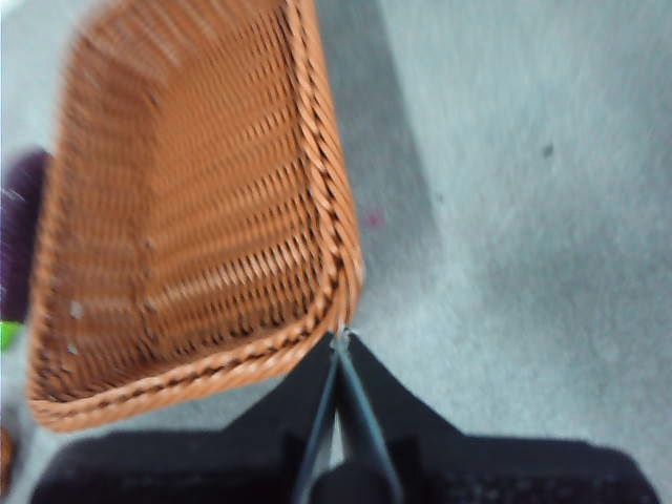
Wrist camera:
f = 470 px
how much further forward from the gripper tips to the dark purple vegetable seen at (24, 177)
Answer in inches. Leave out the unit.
9.3

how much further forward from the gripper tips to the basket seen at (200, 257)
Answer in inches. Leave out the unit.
5.8

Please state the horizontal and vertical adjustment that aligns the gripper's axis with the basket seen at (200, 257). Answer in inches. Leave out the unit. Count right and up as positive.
(-3.4, -1.3)

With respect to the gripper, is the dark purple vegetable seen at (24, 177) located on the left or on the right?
left

